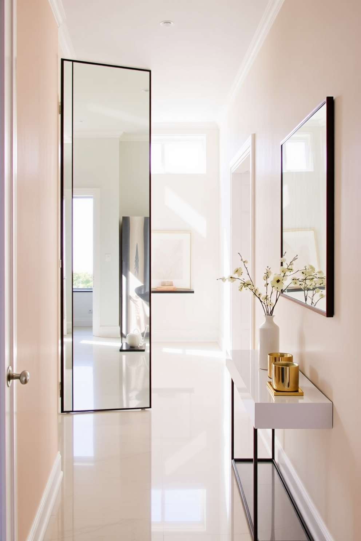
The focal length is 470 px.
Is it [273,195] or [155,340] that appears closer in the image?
[273,195]

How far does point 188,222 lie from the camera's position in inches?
255

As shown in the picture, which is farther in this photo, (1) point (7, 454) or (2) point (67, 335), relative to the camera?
(2) point (67, 335)

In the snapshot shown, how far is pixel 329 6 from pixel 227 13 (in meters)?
1.37

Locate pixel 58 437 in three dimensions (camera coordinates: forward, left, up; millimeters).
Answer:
(3264, 852, -1171)

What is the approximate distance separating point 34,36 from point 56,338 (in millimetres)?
1676

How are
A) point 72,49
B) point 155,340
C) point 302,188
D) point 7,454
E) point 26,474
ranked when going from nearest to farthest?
1. point 7,454
2. point 26,474
3. point 302,188
4. point 72,49
5. point 155,340

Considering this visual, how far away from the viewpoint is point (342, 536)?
1842mm

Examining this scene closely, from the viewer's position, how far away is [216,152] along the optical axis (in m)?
6.43

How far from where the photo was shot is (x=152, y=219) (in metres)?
6.43

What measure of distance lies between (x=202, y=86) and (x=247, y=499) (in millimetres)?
3871

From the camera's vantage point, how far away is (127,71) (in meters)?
3.72

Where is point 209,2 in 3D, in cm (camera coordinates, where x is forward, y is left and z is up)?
(308, -19, 177)

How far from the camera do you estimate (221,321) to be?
6.25 meters

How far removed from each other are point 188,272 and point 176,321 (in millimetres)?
698

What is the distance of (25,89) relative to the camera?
2.02 m

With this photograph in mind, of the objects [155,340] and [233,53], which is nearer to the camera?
[233,53]

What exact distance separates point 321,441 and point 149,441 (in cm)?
143

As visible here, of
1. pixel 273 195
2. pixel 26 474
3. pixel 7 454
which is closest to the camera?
pixel 7 454

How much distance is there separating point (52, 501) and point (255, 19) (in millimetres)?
3337

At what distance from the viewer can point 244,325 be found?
17.2 feet

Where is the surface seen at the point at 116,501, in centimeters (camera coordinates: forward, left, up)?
(246, 34, -122)

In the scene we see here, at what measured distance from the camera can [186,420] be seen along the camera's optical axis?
3.64m
